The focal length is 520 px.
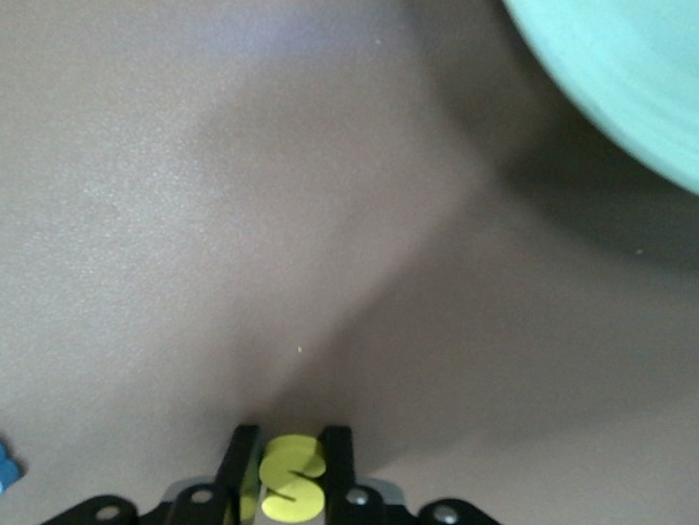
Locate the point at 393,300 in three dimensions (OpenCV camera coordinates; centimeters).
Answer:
(1.2, 1.1, 14.8)

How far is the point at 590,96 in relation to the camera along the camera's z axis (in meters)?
0.109

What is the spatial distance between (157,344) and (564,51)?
0.417ft

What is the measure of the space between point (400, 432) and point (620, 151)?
9.9 cm

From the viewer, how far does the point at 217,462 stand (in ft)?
0.514

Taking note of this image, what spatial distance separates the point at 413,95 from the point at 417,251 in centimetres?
4.1

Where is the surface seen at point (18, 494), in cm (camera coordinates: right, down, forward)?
(-10.3, 7.2, 15.7)

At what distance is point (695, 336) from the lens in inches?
6.01

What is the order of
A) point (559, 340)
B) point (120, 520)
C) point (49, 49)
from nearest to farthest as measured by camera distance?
point (120, 520) < point (49, 49) < point (559, 340)

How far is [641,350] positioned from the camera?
0.153 m

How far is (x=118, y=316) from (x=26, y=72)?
6.9cm

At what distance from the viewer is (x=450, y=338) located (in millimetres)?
151

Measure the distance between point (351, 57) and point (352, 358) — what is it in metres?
0.082

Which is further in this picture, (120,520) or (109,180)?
(109,180)

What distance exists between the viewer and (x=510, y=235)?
0.474ft

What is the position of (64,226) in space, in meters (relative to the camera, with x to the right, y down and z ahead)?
(-0.079, -0.010, 0.140)

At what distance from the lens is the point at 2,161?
0.136 metres

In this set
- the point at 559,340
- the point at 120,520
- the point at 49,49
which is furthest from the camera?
the point at 559,340

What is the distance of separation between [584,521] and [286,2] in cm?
17.6

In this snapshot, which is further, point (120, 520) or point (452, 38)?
point (452, 38)

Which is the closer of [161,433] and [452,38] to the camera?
[452,38]

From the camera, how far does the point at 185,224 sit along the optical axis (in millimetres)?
141

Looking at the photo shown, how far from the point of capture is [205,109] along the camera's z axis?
13.5 cm
